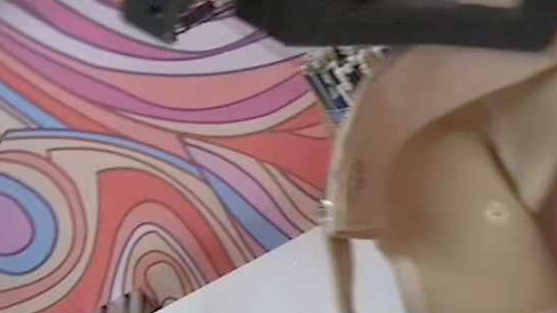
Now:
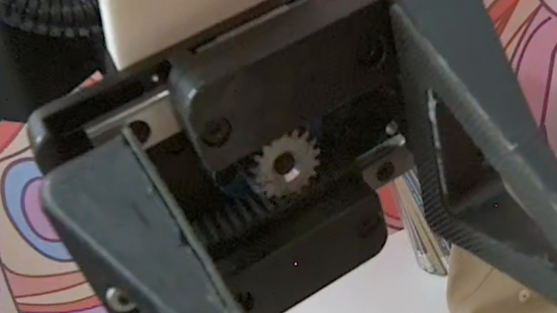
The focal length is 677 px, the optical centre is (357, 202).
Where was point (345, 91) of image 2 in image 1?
moved
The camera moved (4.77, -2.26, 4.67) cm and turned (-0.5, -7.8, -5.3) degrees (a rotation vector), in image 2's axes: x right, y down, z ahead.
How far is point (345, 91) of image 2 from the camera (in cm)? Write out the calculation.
Same point in image 1: it moved, so can't triangulate
Estimated depth ≈ 17.2 cm
